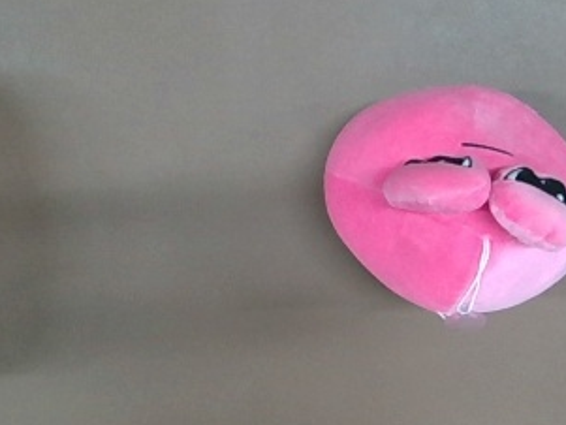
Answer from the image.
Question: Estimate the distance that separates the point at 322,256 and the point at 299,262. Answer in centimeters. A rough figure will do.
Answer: 2 cm.

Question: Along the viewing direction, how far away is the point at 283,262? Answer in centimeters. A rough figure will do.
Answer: 60 cm.

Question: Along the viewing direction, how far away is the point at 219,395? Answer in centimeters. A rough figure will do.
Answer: 63 cm.

